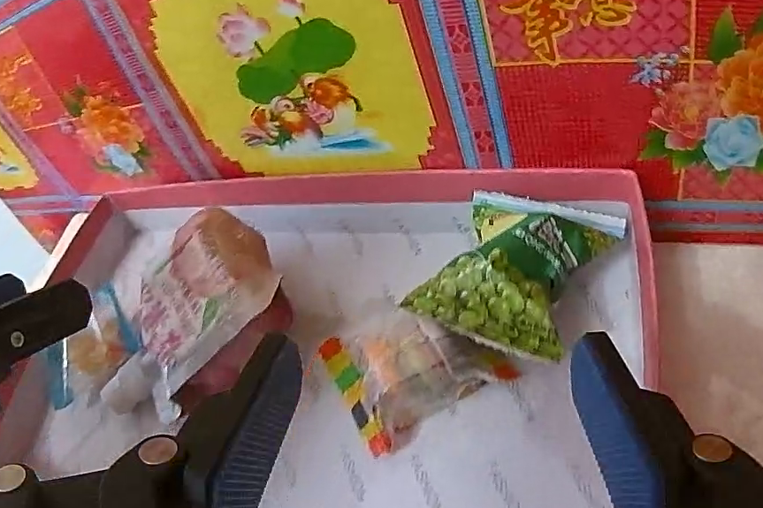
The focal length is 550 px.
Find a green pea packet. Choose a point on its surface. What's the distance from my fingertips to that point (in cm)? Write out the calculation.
Where the fingertips would meet: pixel (443, 348), depth: about 12.9 cm
Green pea packet: pixel (499, 292), depth: about 17.2 cm
Forward = object depth - fingertip depth = 17.2 - 12.9 = 4.3 cm
Right of the fingertips: about 1.8 cm
Down from the fingertips: about -0.6 cm
Distance = sqrt(forward^2 + right^2 + down^2) = sqrt(4.3^2 + 1.8^2 + (-0.6)^2) = 4.7 cm
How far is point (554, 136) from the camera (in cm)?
19.4
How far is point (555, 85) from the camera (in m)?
0.18
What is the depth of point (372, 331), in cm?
18.5
